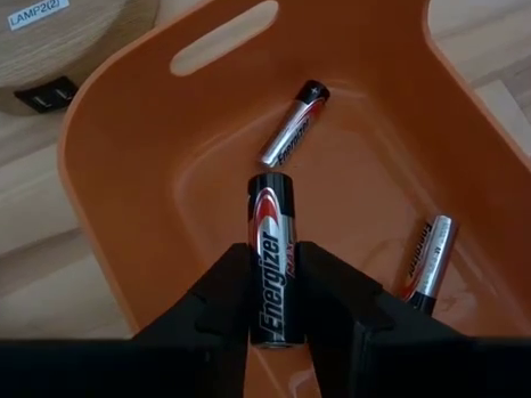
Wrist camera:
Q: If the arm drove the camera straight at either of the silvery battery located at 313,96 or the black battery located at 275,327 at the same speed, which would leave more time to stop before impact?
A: the silvery battery
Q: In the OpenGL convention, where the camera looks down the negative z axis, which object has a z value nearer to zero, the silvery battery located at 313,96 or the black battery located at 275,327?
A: the black battery
